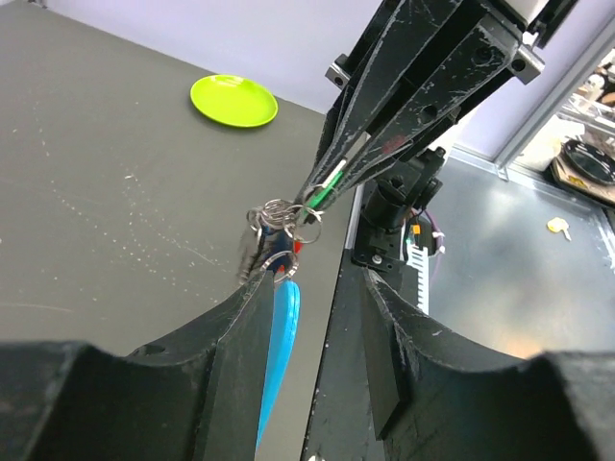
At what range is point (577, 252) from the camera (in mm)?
690

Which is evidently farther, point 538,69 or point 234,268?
point 234,268

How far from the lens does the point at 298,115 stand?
71.4cm

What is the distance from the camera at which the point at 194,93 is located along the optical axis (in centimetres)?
64.4

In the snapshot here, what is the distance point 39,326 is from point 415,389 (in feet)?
1.37

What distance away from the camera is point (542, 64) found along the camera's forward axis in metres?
0.17

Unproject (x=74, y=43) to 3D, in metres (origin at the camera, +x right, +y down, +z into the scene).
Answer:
(-0.425, -0.335, 0.663)

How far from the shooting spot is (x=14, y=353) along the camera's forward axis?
0.03 m

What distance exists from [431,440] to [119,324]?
15.50 inches

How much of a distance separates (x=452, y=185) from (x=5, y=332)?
0.69 metres

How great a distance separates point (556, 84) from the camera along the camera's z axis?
67.7 centimetres

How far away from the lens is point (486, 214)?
26.89 inches

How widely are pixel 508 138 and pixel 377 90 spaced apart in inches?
28.27

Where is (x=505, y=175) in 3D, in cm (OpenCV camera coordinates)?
(40.9, -11.8, 78.8)

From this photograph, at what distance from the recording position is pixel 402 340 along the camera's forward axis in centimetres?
8.0

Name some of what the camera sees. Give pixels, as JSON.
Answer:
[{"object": "blue tag", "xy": [278, 338]}, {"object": "keyring", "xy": [277, 207]}]

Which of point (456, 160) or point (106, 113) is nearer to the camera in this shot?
point (106, 113)

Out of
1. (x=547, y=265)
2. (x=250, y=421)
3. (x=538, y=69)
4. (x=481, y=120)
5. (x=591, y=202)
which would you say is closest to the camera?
(x=250, y=421)
